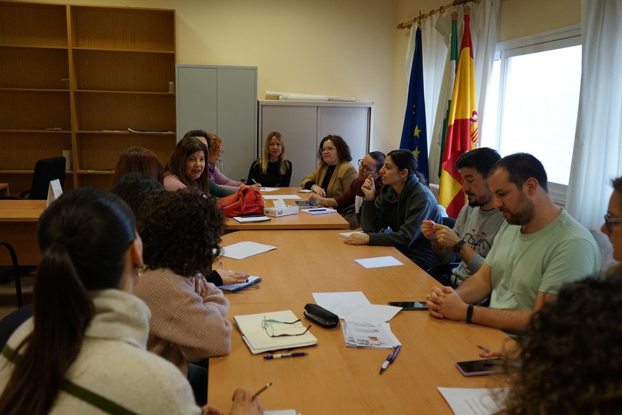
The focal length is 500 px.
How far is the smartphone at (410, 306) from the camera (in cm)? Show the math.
Edge pixels: (388, 304), (426, 304)
Real span parallel to the image plane ≈ 15.7 cm
Span in the image = 426 - 388 = 38 px
Depth = focal length × real span / span in the image = 500 × 15.7 / 38 = 206.6 cm
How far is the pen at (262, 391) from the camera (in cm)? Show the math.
Edge pixels: (252, 398), (271, 382)
Real span parallel to the image plane ≈ 6.9 cm
Span in the image = √((271 - 252)² + (398 - 382)²) = 25 px
Depth = focal length × real span / span in the image = 500 × 6.9 / 25 = 138.0 cm
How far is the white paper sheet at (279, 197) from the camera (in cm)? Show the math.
Edge pixels: (262, 197), (299, 197)
Real span parallel to the image plane ≈ 37.1 cm
Span in the image = 299 - 262 = 37 px
Depth = focal length × real span / span in the image = 500 × 37.1 / 37 = 501.4 cm
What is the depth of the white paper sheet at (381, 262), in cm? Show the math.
Edge pixels: (354, 260), (402, 263)
Real span parallel to the image plane ≈ 26.8 cm
Span in the image = √((402 - 354)² + (263 - 260)²) = 48 px
Depth = focal length × real span / span in the image = 500 × 26.8 / 48 = 279.2 cm
